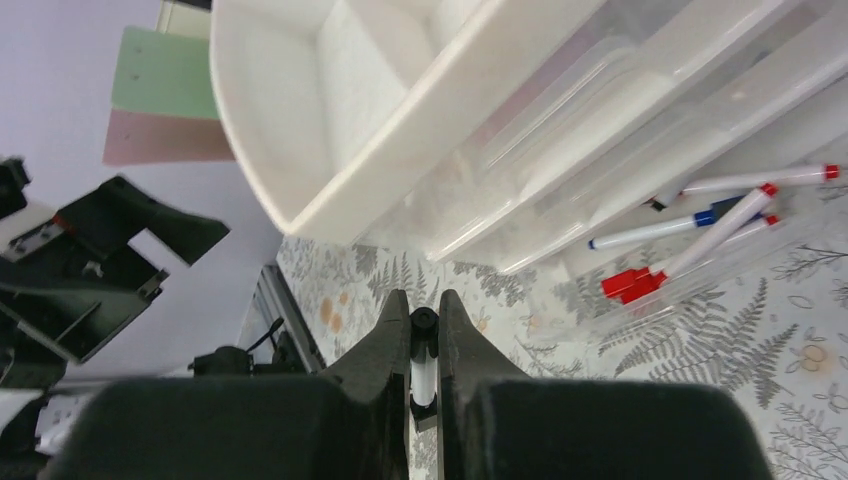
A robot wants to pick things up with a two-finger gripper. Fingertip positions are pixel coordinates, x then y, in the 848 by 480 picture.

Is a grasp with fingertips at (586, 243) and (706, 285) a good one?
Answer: Yes

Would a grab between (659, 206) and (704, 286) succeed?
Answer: No

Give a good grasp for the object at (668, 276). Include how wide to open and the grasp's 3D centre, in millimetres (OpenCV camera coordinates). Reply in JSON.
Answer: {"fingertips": [[623, 209], [680, 313]], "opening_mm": 82, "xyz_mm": [150, 9, 290]}

